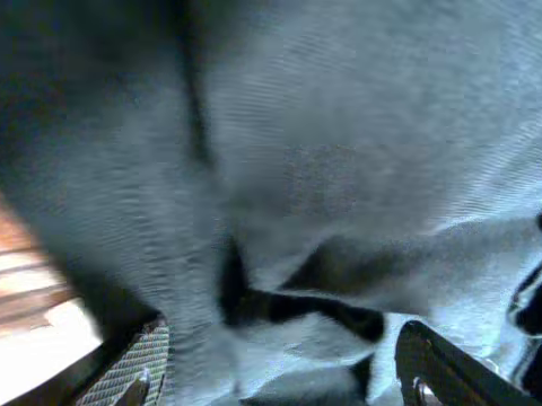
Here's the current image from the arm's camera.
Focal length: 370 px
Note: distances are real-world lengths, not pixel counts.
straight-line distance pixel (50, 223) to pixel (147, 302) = 2.9 cm.
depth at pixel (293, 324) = 10.7 cm.
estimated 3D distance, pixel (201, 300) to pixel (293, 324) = 3.0 cm.
